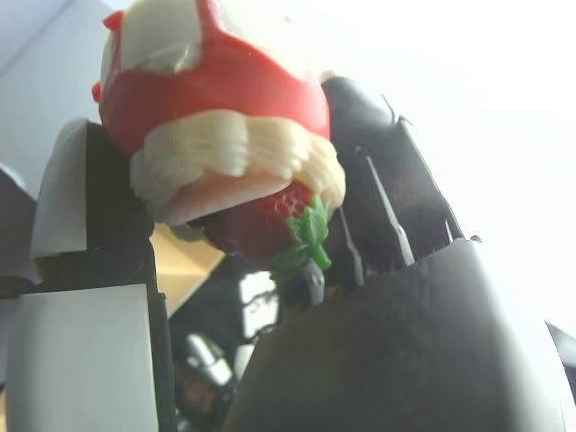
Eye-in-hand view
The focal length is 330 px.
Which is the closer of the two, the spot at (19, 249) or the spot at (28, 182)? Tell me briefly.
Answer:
Going with the spot at (28, 182).
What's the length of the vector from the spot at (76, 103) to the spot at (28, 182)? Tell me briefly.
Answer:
Close to 65 mm.
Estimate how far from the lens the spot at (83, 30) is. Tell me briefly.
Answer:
Around 265 mm.
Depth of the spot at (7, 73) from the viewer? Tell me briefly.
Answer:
The camera is 264 mm from the spot at (7, 73).
